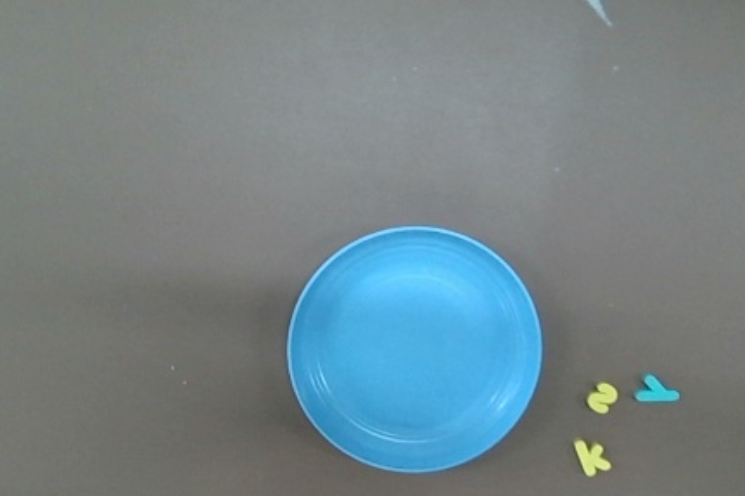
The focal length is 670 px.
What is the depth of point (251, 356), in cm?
54.9
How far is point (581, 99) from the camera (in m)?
0.507
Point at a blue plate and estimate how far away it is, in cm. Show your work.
Pixel: (415, 329)
Opposite edges: (287, 349), (541, 349)
Apparent span = 541 - 287 = 254 px
Real span ≈ 19.8 cm
Depth = focal length · real span / apparent span = 670 · 19.8 / 254 = 52.2 cm
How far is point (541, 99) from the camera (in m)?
0.507
